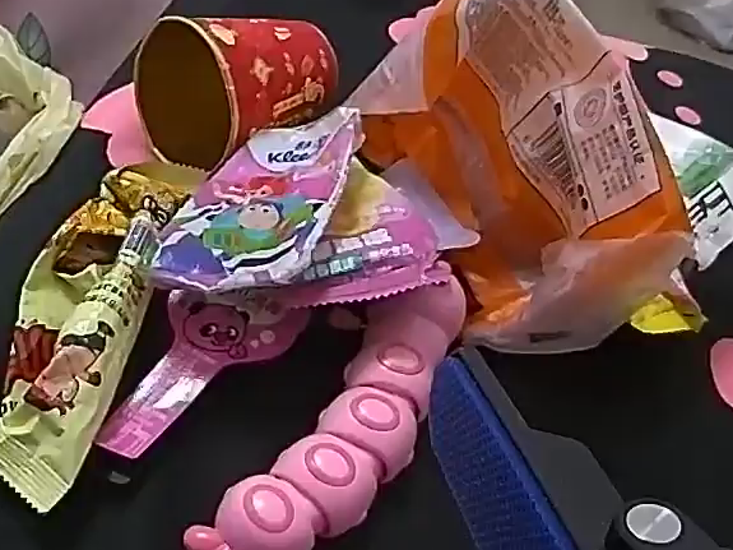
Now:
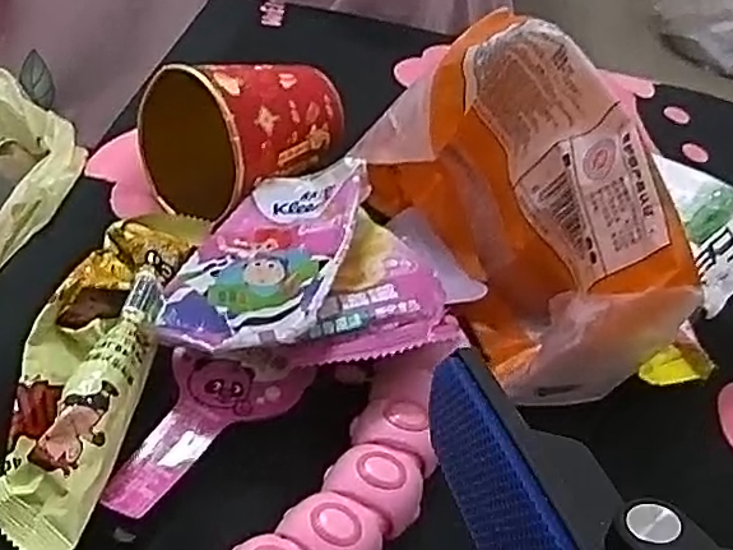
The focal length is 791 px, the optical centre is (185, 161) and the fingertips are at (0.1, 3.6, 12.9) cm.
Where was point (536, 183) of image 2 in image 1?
[527, 133]
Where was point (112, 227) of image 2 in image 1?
[108, 176]
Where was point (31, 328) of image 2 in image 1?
[27, 274]
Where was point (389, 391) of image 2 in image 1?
[383, 334]
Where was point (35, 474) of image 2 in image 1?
[31, 414]
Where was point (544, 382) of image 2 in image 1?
[536, 328]
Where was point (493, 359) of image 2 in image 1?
[486, 311]
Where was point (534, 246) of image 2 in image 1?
[526, 195]
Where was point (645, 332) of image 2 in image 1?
[636, 279]
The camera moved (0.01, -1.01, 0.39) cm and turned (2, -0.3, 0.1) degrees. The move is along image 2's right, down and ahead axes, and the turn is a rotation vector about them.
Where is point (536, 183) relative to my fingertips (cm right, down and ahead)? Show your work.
Match in image 1: (527, 133)
Lens distortion: too large to triangulate
Depth by eye: about 27.9 cm
Right of the camera: about 13.3 cm
Down from the camera: about 0.8 cm
Offset = (right, down, depth) - fingertips = (13.3, 0.8, 27.9) - (0.1, 3.6, 12.9) = (13.2, -2.8, 15.0) cm
If I closed now, would that point be between the fingertips? no
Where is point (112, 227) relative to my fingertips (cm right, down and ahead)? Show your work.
Match in image 1: (108, 176)
Lens distortion: too large to triangulate
Depth by eye: about 32.7 cm
Right of the camera = (x - centre x) * depth / focal length = (112 - 185) * 32.7 / 791 = -3.0 cm
Down from the camera = (y - centre y) * depth / focal length = (227 - 161) * 32.7 / 791 = 2.7 cm
Offset = (right, down, depth) - fingertips = (-3.0, 2.7, 32.7) - (0.1, 3.6, 12.9) = (-3.1, -0.9, 19.8) cm
If I closed now, would that point be between the fingertips? no
